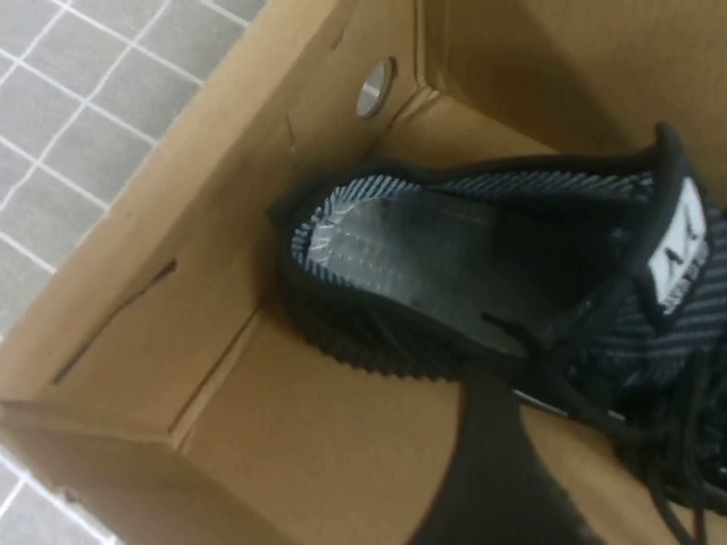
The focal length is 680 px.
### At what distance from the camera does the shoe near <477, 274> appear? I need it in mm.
231

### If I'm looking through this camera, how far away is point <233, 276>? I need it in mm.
259

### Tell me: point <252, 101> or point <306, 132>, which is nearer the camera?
point <252, 101>

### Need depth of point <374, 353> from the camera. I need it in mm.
250

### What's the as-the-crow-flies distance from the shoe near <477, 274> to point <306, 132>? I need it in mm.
81

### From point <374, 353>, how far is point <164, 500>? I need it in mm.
86

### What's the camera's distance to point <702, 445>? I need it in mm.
215

